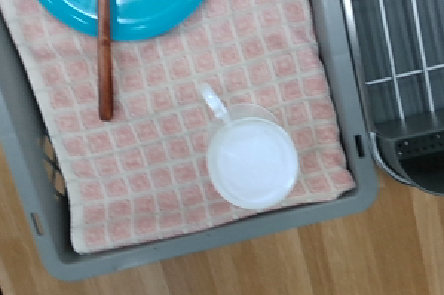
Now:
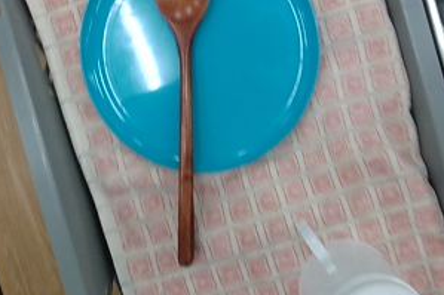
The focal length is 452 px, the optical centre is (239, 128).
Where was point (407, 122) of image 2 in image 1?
[303, 2]
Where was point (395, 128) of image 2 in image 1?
[292, 7]
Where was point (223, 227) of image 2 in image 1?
[140, 90]
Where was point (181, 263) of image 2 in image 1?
[102, 118]
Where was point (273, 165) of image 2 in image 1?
[185, 37]
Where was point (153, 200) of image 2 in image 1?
[77, 65]
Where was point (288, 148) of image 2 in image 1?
[198, 23]
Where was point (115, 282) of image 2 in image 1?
[45, 135]
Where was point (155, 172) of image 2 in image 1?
[76, 39]
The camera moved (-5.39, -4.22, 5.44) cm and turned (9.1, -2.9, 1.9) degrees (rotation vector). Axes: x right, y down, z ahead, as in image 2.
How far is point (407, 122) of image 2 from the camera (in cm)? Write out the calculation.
Same point in image 1: (303, 2)
Lens distortion: small
Without the rotation = (303, 2) rotated by (-9.1, 2.9, -1.9) degrees = (321, 74)
Shift in x = 321 − 407 = -86 px
Pixels from centre = 321 − 239 = 82 px
Depth = (focal length × move right − pixels from centre × move ahead) / shift = (452 × (-5.39) − 82 × 5.44) / (-86) = (-2436.28 − 446.08) / (-86) = -2882.36 / (-86) = 33.5 cm
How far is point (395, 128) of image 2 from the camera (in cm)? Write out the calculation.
Same point in image 1: (292, 7)
Lens distortion: small
Without the rotation = (292, 7) rotated by (-9.1, 2.9, -1.9) degrees = (311, 79)
Shift in x = 311 − 395 = -84 px
Pixels from centre = 311 − 239 = 72 px
Depth = (focal length × move right − pixels from centre × move ahead) / shift = (452 × (-5.39) − 72 × 5.44) / (-84) = (-2436.28 − 391.68) / (-84) = -2827.96 / (-84) = 33.7 cm
